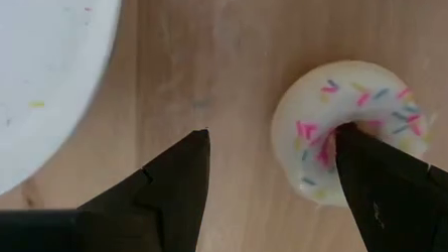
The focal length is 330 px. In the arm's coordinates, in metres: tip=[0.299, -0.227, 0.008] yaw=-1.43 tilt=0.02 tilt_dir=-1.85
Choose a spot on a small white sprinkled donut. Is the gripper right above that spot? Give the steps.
Small white sprinkled donut: pixel (358, 111)
Where the gripper would land: (270, 136)
Offset right in the image ≈ 0.025 m
Offset up in the image ≈ 0.014 m
Image right, in the arm's axes = (cos(yaw), sin(yaw)) = (cos(-1.43), sin(-1.43)) = (0.140, -0.990)
Image up, in the arm's axes = (-sin(yaw), cos(yaw)) = (0.990, 0.140)
Move = offset right * image right + offset up * image up = 0.025 * (0.140, -0.990) + 0.014 * (0.990, 0.140) = (0.017, -0.023) m
Goal = tip + move = (0.299, -0.227) + (0.017, -0.023) = (0.316, -0.250) m
Length of the move = sqrt(0.017^2 + (-0.023)^2) = 0.029 m
Lined up (within 0.02 m)? 0.029 >= 0.02, so no
